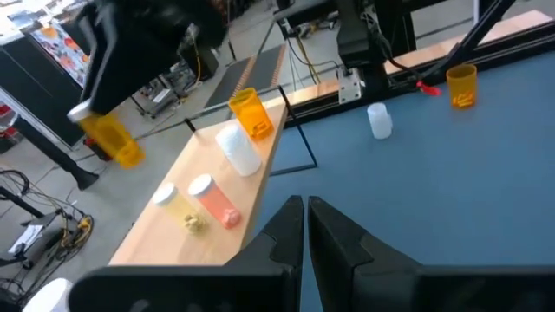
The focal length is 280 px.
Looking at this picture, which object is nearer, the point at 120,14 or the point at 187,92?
the point at 120,14

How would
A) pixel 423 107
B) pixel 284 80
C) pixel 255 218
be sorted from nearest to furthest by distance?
pixel 255 218
pixel 423 107
pixel 284 80

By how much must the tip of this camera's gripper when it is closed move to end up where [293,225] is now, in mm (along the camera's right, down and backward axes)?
(-6, -1, 33)

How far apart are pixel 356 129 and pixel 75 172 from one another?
348.1 cm

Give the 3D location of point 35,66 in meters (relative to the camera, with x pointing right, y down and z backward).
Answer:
(-2.934, -1.108, -3.330)

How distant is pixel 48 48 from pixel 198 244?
4.462 metres

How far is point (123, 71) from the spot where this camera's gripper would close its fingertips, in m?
0.184

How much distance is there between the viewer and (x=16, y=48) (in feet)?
10.505

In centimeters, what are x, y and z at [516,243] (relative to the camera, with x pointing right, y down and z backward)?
(26.2, 9.4, -30.7)

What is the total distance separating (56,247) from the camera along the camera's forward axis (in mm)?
2367

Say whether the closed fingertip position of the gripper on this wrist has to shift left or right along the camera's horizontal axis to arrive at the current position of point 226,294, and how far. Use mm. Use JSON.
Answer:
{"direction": "left", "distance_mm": 17}

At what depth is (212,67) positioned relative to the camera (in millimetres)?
4147

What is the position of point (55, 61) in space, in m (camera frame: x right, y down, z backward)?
(-2.843, -1.228, -3.523)

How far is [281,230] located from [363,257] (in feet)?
0.073

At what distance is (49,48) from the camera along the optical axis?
3472mm

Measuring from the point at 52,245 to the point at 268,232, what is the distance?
320.2cm

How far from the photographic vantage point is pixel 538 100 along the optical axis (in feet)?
1.412

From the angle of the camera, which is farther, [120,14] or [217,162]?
[217,162]

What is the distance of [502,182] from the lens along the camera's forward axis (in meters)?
0.364

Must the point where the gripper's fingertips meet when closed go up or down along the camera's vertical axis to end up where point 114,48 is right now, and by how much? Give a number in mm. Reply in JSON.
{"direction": "up", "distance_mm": 98}

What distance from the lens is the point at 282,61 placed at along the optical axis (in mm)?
3358

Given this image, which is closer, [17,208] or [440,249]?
[440,249]

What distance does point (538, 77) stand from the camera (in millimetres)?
466

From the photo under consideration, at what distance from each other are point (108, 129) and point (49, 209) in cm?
338.9

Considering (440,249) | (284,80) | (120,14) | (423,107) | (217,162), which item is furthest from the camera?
(284,80)

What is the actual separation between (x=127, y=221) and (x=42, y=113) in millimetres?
2236

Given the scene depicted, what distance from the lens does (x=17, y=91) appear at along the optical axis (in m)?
3.183
